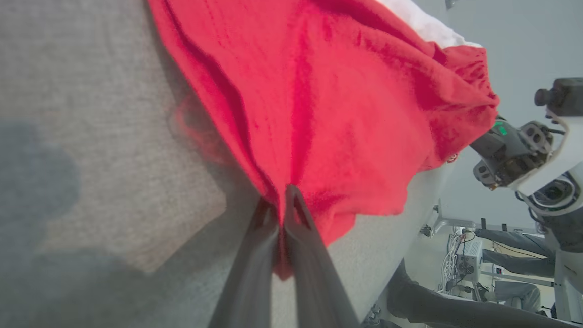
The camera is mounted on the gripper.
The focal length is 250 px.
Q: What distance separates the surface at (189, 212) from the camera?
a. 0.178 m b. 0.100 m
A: b
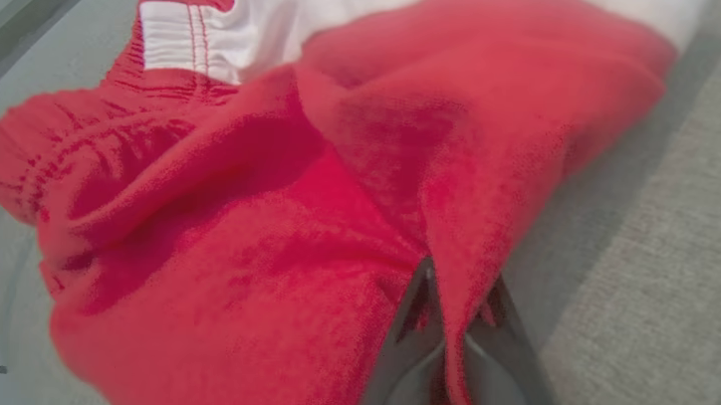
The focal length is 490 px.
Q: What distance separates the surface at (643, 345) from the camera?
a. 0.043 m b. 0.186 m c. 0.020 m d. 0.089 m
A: d
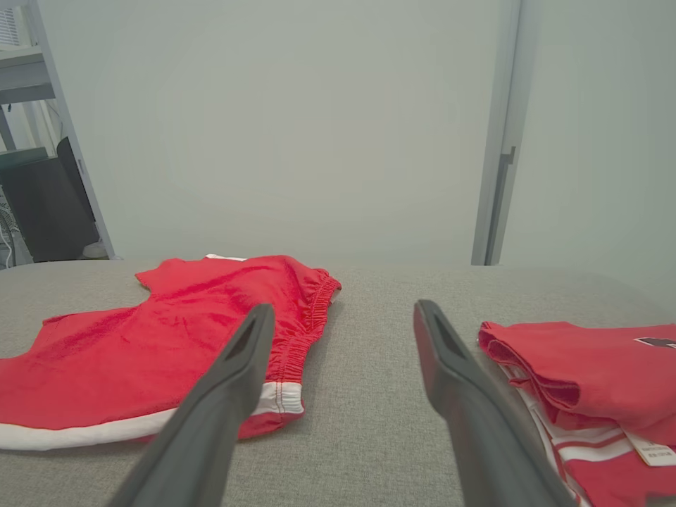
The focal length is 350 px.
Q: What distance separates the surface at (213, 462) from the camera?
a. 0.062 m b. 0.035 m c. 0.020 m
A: a
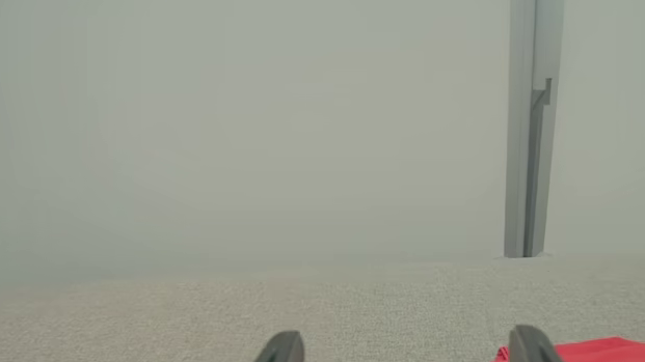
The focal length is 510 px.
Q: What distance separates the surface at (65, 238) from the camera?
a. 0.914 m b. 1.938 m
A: a
